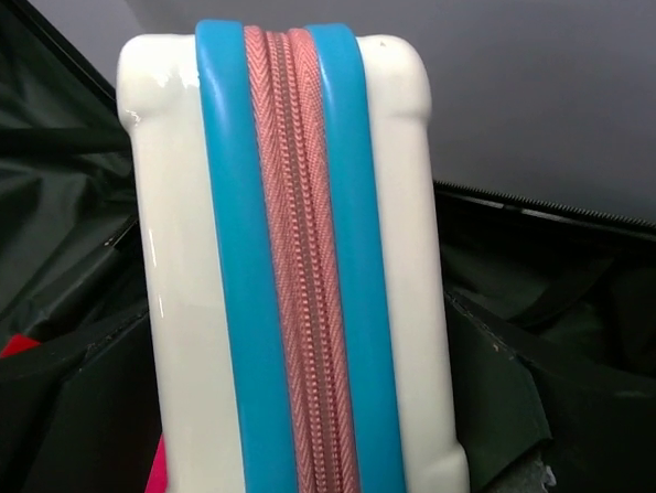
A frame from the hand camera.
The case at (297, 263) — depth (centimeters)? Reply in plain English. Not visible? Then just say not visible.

8.9 centimetres or so.

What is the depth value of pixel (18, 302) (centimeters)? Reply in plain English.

Roughly 28.0 centimetres.

